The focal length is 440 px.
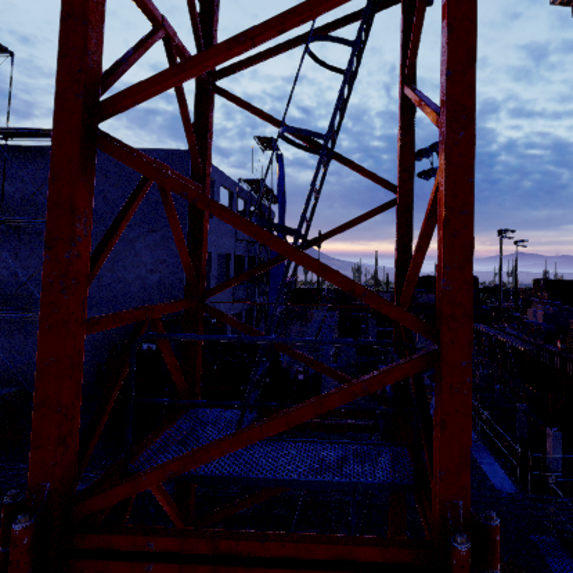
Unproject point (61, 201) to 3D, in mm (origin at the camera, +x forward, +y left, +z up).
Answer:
(2737, 1309, 515)

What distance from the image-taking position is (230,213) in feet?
8.69

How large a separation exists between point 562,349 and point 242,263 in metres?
26.9

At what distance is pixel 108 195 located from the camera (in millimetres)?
21791

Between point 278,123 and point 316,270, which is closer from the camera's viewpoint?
point 316,270

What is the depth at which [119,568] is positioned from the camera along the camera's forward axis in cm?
283

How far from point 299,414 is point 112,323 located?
1.55 meters

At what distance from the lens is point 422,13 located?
3.86 metres

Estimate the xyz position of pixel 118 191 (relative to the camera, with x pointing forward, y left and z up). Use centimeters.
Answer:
(2172, 788, 459)

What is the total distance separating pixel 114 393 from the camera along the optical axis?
11.4 ft

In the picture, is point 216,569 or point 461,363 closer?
point 461,363

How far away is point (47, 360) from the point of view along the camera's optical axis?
2787 millimetres

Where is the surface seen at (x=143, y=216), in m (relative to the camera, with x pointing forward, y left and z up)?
(21.61, 6.67, 3.39)

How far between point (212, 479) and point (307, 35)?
4532mm

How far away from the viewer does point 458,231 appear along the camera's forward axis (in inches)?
95.7

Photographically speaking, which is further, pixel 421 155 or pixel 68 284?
pixel 421 155

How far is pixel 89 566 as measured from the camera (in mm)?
2851

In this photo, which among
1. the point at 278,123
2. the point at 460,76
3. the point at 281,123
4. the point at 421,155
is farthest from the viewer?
the point at 421,155

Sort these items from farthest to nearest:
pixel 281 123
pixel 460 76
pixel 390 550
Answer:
pixel 281 123 → pixel 390 550 → pixel 460 76

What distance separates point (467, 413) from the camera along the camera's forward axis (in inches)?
97.5

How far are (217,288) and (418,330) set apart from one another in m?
2.97

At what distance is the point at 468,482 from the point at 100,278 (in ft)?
71.6

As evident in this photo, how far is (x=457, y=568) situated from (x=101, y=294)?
21.9 m
